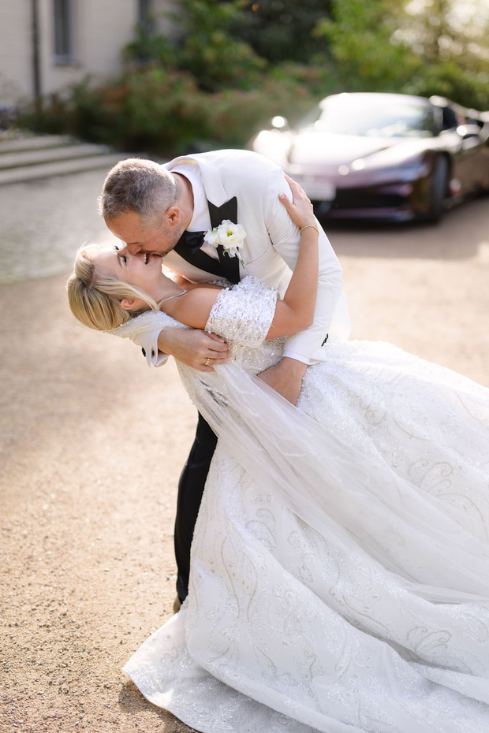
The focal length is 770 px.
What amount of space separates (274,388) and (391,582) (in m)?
0.71

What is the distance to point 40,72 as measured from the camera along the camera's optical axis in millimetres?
15355

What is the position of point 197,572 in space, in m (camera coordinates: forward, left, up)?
(2.45, 0.15, -0.66)

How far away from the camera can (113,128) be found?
45.9 ft

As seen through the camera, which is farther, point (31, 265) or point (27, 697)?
point (31, 265)

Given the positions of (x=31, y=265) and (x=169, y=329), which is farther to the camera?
(x=31, y=265)

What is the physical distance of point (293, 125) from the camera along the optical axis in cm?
1336

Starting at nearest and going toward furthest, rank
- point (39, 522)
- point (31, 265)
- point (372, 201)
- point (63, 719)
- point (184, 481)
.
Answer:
point (63, 719) < point (184, 481) < point (39, 522) < point (31, 265) < point (372, 201)

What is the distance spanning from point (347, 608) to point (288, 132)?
8078 mm

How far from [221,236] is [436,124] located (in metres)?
8.17

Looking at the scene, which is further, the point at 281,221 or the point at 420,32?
the point at 420,32

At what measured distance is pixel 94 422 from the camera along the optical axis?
14.3 ft

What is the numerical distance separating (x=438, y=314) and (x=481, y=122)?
5.96 metres

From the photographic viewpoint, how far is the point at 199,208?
2.29 metres

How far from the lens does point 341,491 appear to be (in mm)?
2430

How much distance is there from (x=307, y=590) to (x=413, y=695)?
418mm

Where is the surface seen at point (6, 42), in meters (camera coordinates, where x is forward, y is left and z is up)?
(14.48, 4.47, 6.09)

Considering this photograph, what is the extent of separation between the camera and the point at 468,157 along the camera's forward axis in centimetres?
992

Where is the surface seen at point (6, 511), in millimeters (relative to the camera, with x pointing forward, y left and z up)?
(3451, 1066, -652)

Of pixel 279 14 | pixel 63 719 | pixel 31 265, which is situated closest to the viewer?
pixel 63 719

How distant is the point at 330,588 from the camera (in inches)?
92.7

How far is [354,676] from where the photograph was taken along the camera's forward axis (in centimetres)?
224

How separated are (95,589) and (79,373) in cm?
236
